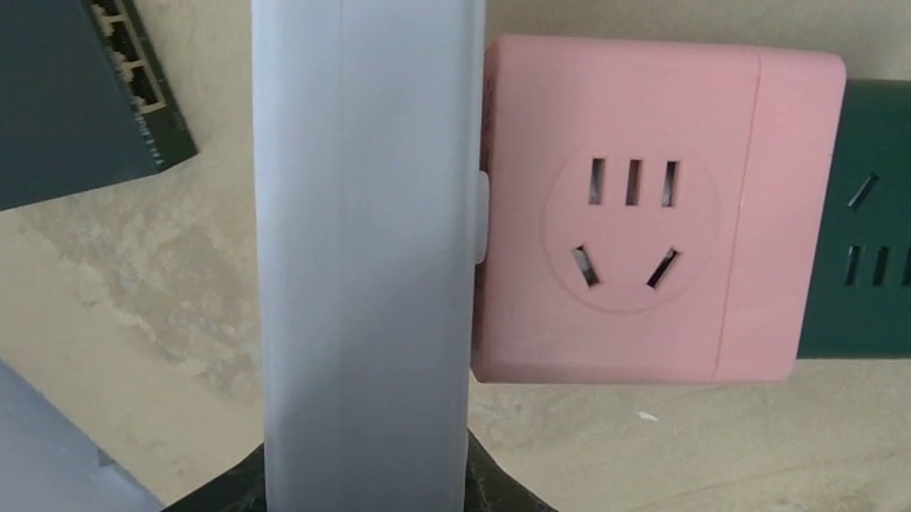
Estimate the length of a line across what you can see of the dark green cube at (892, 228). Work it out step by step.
True size ~ 5.4 cm
Edge pixels: (892, 81), (892, 357)
Size in the image = 357 - 81 = 276 px
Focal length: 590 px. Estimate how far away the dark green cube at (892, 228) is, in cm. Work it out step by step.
Depth = focal length * true size / size in the image = 590 * 5.4 / 276 = 11.5 cm
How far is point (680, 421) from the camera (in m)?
0.232
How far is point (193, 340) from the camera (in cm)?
28.7
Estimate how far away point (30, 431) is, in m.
0.365
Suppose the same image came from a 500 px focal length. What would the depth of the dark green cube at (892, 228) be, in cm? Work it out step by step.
Depth = focal length * true size / size in the image = 500 * 5.4 / 276 = 9.8 cm
